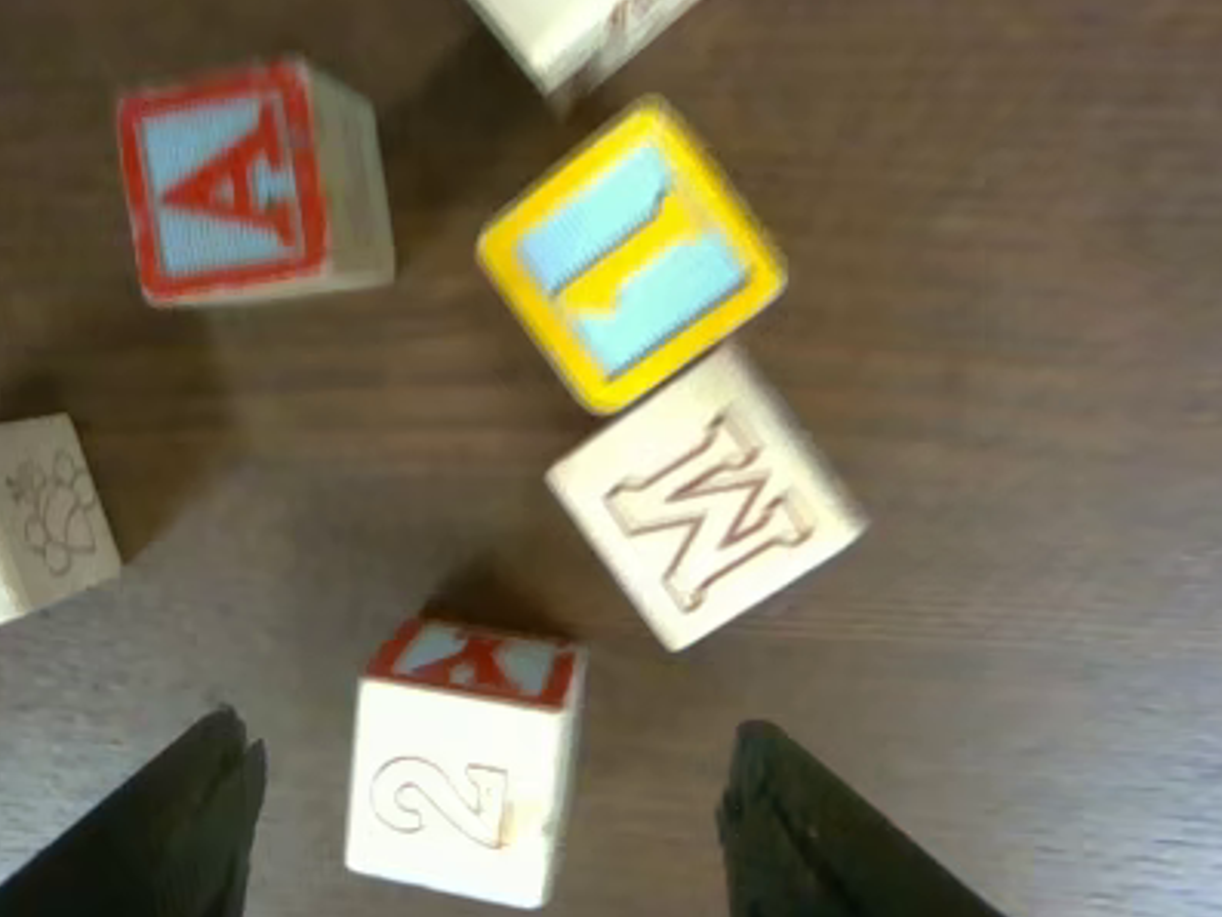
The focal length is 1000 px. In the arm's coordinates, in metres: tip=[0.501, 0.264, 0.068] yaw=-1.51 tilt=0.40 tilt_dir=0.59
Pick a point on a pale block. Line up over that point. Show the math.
Pale block: pixel (709, 503)
Where the gripper would land: (577, 578)
Offset right in the image ≈ 0.021 m
Offset up in the image ≈ 0.020 m
Image right, in the arm's axes = (cos(yaw), sin(yaw)) = (cos(-1.51), sin(-1.51)) = (0.061, -0.998)
Image up, in the arm's axes = (-sin(yaw), cos(yaw)) = (0.998, 0.061)
Move = offset right × image right + offset up × image up = 0.021 × (0.061, -0.998) + 0.020 × (0.998, 0.061) = (0.021, -0.020) m
New position = tip + move = (0.501, 0.264) + (0.021, -0.020) = (0.522, 0.244) m
Distance to move = √(0.021² + (-0.020)²) = 0.029 m
Lined up to begin with (within 0.02 m)? 0.029 ≥ 0.02, so no
